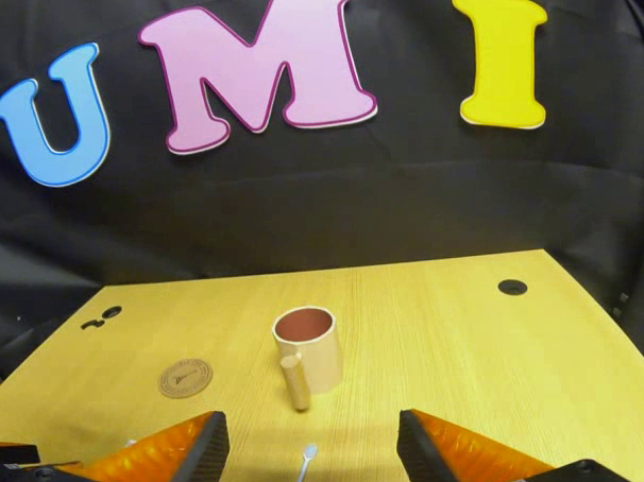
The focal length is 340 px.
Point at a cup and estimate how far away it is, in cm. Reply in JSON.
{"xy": [303, 327], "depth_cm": 42.9}
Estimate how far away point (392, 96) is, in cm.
46.3
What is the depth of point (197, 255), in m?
0.698
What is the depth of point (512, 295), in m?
0.492
